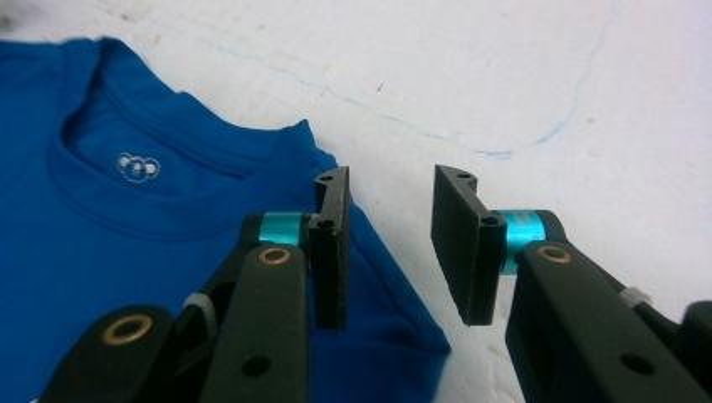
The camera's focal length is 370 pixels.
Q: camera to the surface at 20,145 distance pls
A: Approximately 15.9 cm.
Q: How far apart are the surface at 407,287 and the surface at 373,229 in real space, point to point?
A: About 2.3 cm.
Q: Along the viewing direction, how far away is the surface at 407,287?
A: 12.0 cm, roughly.
